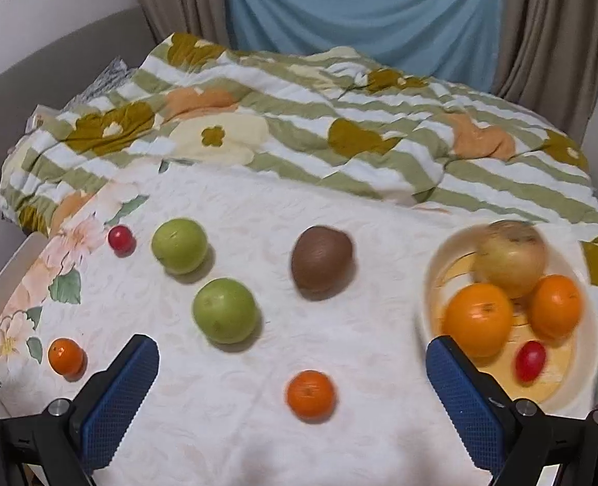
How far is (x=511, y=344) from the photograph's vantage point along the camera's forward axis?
0.723 feet

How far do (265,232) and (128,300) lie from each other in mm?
159

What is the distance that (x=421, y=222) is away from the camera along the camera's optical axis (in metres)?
0.327

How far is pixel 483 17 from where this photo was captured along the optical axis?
92.2cm

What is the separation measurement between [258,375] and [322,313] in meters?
0.075

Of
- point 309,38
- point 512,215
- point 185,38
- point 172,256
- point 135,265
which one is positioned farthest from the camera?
point 309,38

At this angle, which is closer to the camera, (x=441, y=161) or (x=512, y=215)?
(x=512, y=215)

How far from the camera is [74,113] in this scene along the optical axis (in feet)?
2.732

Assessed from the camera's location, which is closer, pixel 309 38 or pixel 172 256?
pixel 172 256

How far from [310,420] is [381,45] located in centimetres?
149.8

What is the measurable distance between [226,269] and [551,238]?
372mm

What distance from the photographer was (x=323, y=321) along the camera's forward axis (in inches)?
10.23

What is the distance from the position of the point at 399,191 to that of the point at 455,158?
267 mm

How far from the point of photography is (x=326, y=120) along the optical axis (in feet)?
2.436

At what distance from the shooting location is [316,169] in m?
0.689

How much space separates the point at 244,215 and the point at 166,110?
0.760 meters

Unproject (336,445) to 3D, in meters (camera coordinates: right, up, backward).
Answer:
(0.027, -0.144, -0.192)

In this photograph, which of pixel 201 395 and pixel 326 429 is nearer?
pixel 326 429

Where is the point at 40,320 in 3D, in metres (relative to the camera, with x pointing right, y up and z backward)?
(-0.297, -0.088, -0.267)

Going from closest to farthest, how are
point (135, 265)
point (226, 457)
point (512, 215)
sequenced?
point (226, 457) → point (135, 265) → point (512, 215)

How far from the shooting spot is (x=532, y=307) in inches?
8.63

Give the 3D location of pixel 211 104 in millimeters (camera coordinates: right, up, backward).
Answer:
(-262, 421, -875)

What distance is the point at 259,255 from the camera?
31.0 centimetres
